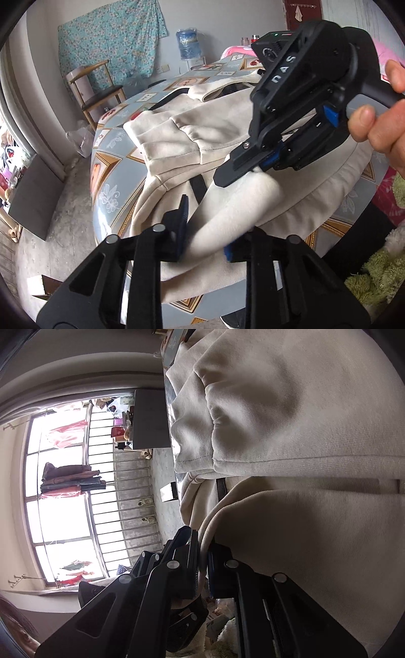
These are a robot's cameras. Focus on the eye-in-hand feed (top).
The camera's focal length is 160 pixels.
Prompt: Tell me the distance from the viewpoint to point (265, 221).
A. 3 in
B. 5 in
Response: B

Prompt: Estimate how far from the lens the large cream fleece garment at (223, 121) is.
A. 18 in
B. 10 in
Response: B

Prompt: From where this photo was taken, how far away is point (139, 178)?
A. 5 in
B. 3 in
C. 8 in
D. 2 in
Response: C

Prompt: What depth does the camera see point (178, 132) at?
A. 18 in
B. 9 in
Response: B

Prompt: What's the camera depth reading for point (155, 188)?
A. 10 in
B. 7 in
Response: B

